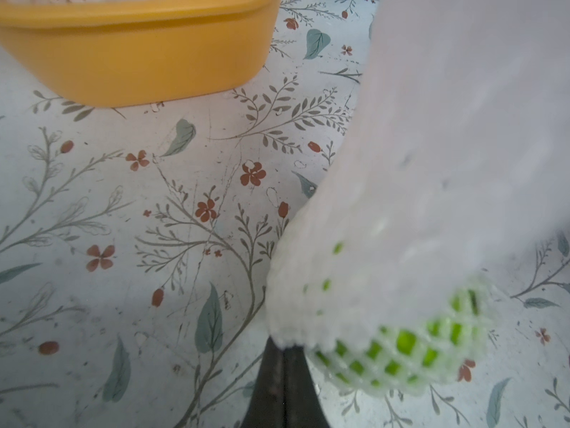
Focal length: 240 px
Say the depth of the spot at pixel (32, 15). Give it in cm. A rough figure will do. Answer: I'd estimate 9 centimeters.
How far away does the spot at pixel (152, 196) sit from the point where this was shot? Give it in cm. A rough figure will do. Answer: I'd say 14 centimeters.
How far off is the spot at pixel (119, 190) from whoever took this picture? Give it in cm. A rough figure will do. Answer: It's roughly 13 centimeters from the lens.
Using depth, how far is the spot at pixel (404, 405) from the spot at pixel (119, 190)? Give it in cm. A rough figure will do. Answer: 19 centimeters
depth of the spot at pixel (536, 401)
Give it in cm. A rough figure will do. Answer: I'd say 14 centimeters.
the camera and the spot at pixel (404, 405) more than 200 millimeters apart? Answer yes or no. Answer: no
